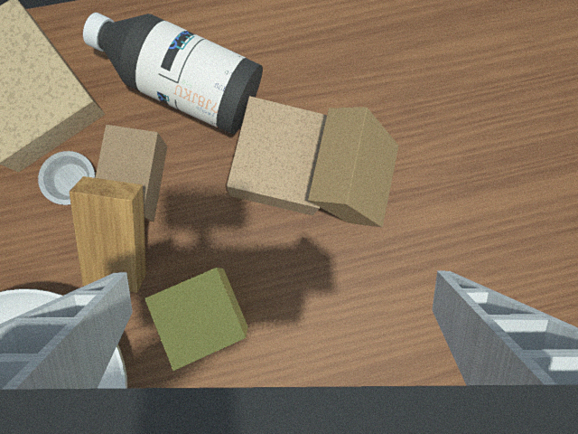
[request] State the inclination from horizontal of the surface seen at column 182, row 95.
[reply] 55 degrees
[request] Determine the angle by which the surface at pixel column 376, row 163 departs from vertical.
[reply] 36 degrees
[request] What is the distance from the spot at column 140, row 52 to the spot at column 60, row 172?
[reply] 14 cm
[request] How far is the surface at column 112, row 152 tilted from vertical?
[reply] 90 degrees
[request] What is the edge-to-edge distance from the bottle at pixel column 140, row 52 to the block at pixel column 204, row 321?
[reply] 12 cm
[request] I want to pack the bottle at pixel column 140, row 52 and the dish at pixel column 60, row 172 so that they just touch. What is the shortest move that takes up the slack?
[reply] 8 cm
